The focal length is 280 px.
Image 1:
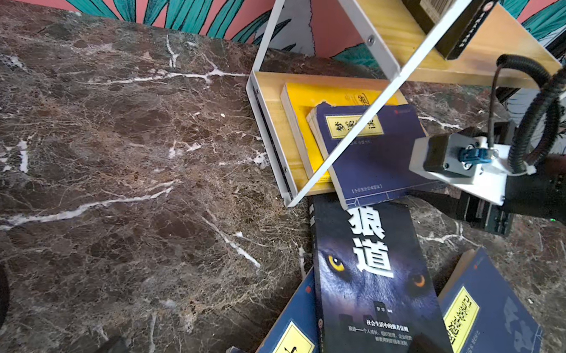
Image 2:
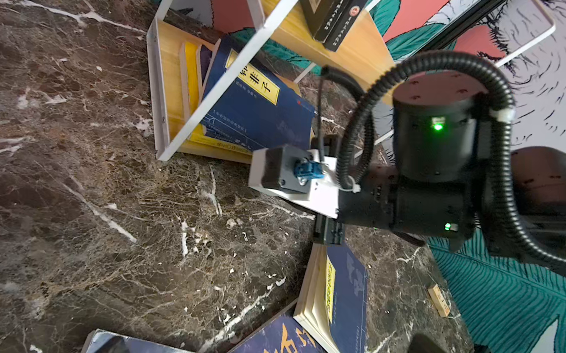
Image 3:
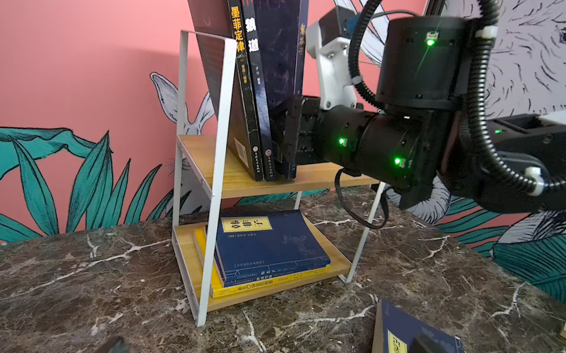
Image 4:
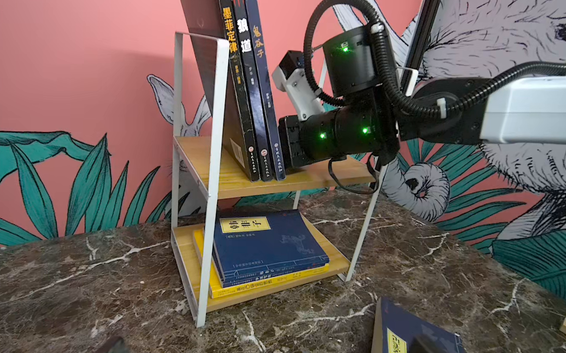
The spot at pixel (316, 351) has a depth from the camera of 0.41 meters.
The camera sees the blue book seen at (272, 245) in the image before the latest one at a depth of 0.49 meters.
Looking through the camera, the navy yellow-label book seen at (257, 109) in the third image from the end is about 0.40 meters away.
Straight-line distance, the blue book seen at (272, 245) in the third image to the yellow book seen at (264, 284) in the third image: 0.07 meters.
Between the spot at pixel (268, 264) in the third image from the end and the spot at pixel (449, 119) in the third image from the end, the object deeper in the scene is the spot at pixel (268, 264) in the third image from the end.
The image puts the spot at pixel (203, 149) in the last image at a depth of 0.45 meters.
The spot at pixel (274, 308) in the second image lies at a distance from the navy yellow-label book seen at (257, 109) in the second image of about 0.25 meters.
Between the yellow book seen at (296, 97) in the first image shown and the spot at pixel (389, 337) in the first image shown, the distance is 0.29 meters.
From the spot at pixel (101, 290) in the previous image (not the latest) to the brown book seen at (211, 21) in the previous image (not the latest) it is 0.40 meters.
